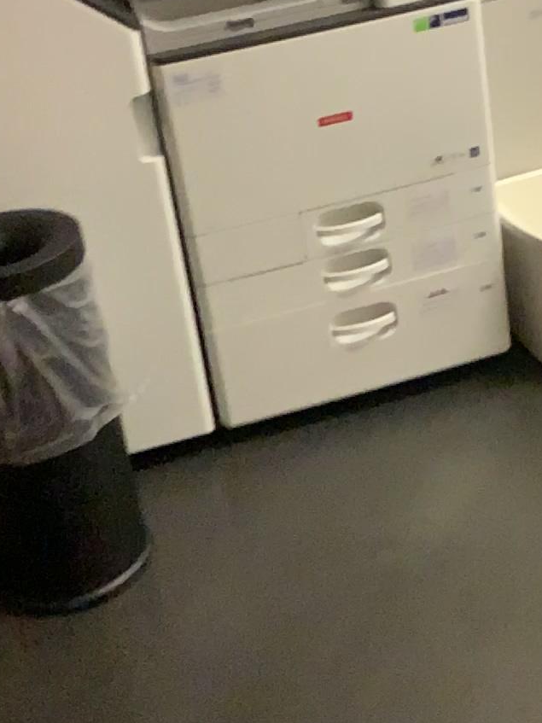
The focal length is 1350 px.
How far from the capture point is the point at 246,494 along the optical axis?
8.02 feet

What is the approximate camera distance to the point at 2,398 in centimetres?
202

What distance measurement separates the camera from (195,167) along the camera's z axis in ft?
7.48

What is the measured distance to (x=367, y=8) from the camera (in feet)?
7.30

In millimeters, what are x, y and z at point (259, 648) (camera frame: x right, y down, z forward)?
(-16, 425, 2086)

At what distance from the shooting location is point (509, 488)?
233 cm

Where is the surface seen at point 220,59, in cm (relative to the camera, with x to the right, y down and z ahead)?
(-8, -50, 219)

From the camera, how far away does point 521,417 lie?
8.22 feet

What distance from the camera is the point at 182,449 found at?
8.34 ft

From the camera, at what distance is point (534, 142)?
8.74 ft

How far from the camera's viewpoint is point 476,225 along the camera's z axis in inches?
97.0
